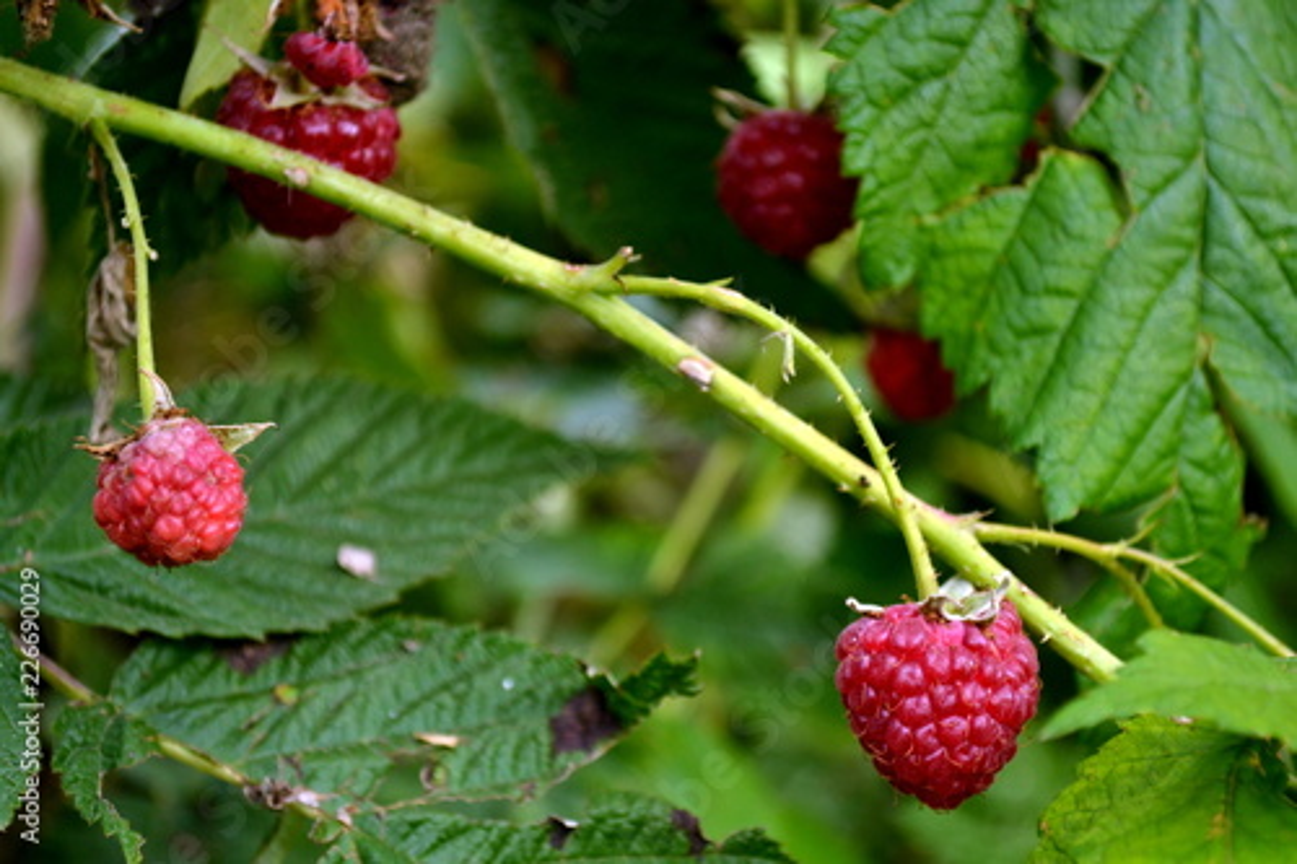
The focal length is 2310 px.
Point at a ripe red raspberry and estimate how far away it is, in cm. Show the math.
Pixel: (937, 696)
Endpoints: (852, 624), (1010, 758)
Size in the image = √((1010 - 852)² + (758 - 624)²) = 207 px
True size ≈ 1.9 cm
Distance = focal length × true size / size in the image = 2310 × 1.9 / 207 = 21.2 cm
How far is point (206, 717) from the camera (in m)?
0.232
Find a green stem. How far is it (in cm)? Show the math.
Pixel: (839, 385)
Endpoints: (631, 276), (935, 590)
Size in the image = √((935 - 631)² + (590 - 276)²) = 437 px
True size ≈ 4.0 cm
Distance = focal length × true size / size in the image = 2310 × 4.0 / 437 = 21.1 cm
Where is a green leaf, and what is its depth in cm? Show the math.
Pixel: (387, 707)
Endpoints: (112, 696), (688, 691)
Size in the image = √((688 - 112)² + (696 - 691)²) = 576 px
True size ≈ 5.9 cm
Distance = focal length × true size / size in the image = 2310 × 5.9 / 576 = 23.7 cm
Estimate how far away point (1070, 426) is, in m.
0.246
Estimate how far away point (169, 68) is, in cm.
24.6
